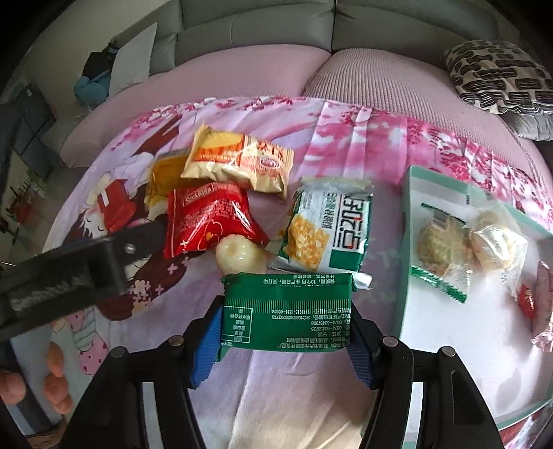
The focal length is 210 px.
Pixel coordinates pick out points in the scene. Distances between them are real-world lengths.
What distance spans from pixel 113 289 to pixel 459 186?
27.1 cm

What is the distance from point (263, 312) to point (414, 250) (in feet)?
0.42

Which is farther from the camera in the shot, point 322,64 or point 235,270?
point 322,64

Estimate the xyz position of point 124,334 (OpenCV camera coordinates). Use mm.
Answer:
(-153, 89, 153)

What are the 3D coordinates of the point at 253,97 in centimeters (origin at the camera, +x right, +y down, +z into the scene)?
(-4.6, -24.8, 29.7)

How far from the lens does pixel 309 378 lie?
0.13m

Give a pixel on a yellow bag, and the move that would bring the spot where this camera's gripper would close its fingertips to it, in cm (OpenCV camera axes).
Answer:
(166, 177), offset (-11.8, -10.5, 5.7)

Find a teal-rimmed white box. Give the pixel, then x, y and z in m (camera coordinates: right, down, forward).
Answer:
[409, 215], at (0.100, -0.023, 0.143)

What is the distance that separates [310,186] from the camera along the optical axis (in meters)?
0.14

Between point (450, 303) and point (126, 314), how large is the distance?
29.6 centimetres

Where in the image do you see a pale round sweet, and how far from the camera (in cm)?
(235, 254), 14.0 cm

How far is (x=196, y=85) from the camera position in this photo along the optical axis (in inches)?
15.89

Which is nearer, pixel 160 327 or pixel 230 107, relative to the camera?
pixel 160 327

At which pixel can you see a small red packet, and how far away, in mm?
(116, 204), 203 mm

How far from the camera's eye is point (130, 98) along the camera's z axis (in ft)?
1.74

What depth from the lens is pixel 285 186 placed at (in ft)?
0.61

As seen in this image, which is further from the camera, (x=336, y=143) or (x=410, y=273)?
(x=336, y=143)

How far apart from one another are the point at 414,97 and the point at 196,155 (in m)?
0.40

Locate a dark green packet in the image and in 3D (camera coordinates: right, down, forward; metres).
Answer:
[287,307], at (0.003, 0.030, 0.098)

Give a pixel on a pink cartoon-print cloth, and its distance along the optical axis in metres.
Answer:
(346,145), 0.215 metres

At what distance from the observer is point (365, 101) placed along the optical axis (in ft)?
0.92

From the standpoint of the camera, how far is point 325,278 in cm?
10.0

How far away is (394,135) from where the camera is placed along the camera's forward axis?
21.4cm
